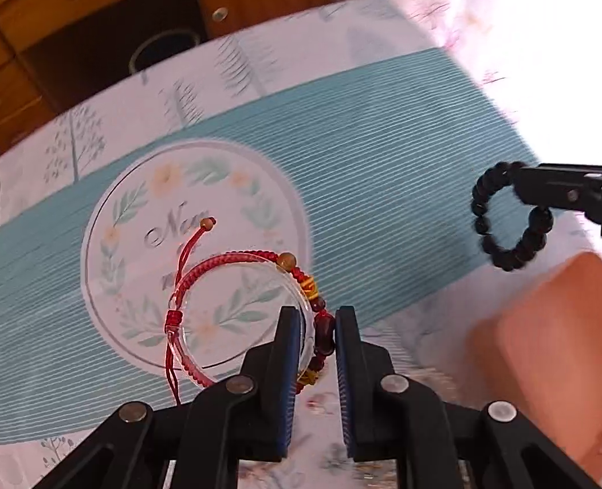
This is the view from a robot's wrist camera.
[request] Which one is closer up, the surface at (309, 328) or the surface at (301, 165)?
[reply] The surface at (309, 328)
[request] What depth would a depth sensor at the camera report for the table at (385, 135)? I need it in cm.
[reply] 29.9 centimetres
[request] What depth would a depth sensor at the camera report for the surface at (369, 42)? I need it in cm.
[reply] 34.4 centimetres
[request] Tell me how far it is between the table at (385, 135) and the surface at (417, 231). I need it in cm.
[reply] 9.4 centimetres
